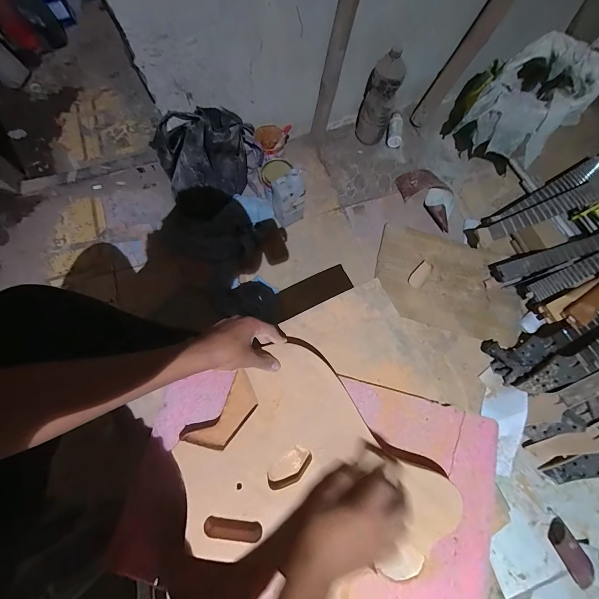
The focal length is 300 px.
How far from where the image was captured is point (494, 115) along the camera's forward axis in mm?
927

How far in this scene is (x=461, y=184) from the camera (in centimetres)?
113.6

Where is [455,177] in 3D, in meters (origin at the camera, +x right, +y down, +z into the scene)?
(0.584, -0.456, 1.137)

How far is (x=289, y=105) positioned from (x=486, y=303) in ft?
3.068

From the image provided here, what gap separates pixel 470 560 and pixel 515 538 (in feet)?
1.808

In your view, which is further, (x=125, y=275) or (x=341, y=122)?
(x=341, y=122)

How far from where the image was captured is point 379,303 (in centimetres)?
55.7

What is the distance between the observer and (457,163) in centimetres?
115.4

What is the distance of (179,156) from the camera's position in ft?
2.707

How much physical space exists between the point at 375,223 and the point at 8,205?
4.029 ft

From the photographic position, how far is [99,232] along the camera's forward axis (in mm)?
1026

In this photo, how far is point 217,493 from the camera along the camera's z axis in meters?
0.420

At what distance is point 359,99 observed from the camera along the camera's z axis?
104.0 centimetres

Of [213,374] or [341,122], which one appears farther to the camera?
[341,122]

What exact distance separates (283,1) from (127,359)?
0.859m

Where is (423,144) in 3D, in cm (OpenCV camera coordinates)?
(47.1, -58.7, 115.6)

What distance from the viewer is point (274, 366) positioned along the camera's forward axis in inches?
18.26

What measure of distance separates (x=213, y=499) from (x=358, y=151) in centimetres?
115.0

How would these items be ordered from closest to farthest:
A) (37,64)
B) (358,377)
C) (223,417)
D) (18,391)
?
1. (18,391)
2. (223,417)
3. (358,377)
4. (37,64)

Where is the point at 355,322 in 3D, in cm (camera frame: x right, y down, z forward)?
(10.2, 4.2, 55.1)

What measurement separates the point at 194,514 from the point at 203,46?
102.4cm

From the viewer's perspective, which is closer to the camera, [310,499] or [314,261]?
[310,499]

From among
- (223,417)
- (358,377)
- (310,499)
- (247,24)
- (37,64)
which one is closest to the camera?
(310,499)
